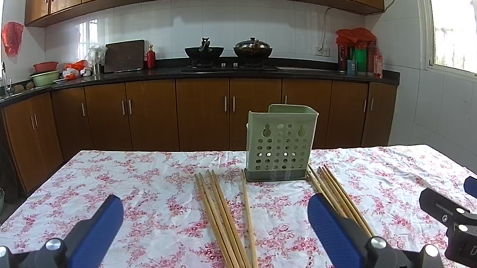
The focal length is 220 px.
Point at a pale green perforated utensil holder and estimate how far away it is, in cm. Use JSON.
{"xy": [279, 136], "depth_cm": 38.3}
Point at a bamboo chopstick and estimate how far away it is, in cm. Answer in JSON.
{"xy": [202, 194], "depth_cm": 37.3}
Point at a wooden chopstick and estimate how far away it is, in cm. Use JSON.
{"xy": [245, 266], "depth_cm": 22.7}
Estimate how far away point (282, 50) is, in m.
1.884
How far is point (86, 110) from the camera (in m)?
1.495
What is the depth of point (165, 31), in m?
1.822
